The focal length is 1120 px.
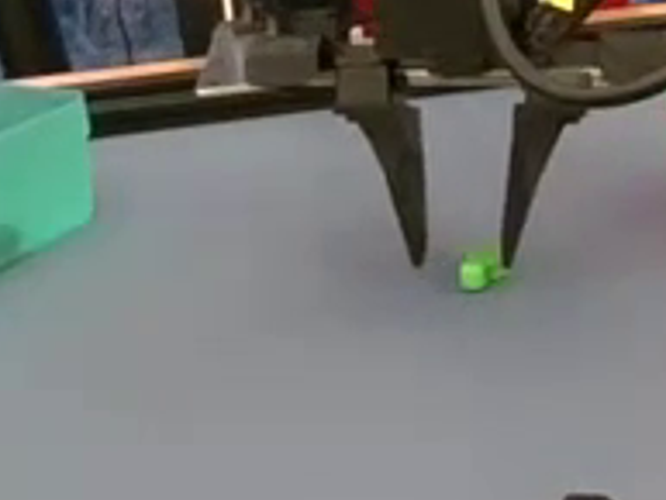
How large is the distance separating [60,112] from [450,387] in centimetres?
28.3

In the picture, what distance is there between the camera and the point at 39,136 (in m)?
0.588

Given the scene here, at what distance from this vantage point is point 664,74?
1.394 feet

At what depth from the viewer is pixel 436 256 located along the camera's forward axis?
1.735 ft

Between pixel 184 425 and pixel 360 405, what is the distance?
0.067 meters

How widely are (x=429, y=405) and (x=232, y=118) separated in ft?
1.254

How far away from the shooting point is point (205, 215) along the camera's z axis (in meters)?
0.610

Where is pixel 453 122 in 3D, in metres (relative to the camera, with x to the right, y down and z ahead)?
(0.076, -0.078, 0.697)

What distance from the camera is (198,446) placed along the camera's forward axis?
16.22 inches

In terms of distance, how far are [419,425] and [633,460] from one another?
0.079 meters

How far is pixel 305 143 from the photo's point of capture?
2.272 ft

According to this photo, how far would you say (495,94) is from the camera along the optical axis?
729mm

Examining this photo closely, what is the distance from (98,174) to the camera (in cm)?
69.4

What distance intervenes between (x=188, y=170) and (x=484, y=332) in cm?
27.8

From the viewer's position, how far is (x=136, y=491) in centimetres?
39.2

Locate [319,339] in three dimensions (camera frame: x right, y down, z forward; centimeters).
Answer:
(-0.5, 3.8, 47.1)

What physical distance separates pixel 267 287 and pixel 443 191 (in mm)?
126

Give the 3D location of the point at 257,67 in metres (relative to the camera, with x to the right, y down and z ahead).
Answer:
(-0.032, -0.078, 0.497)
